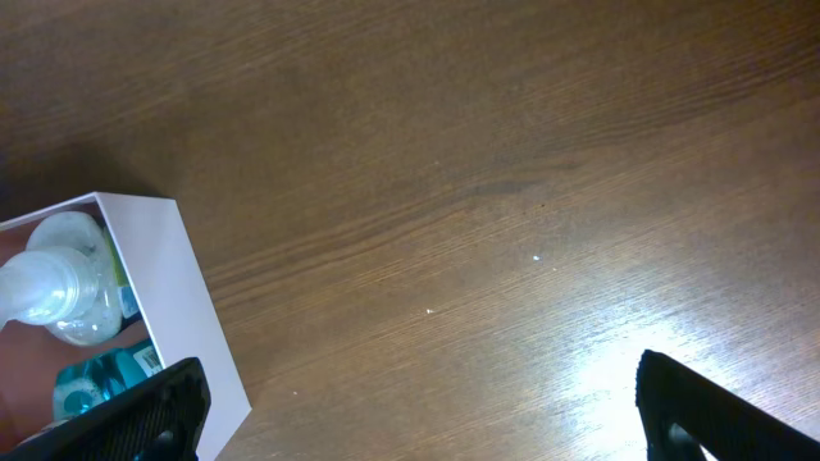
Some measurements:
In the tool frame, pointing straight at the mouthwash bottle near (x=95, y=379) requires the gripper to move down.
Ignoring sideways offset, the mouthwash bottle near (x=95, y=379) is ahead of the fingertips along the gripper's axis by 10.3 cm.
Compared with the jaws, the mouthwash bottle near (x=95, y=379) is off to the left.
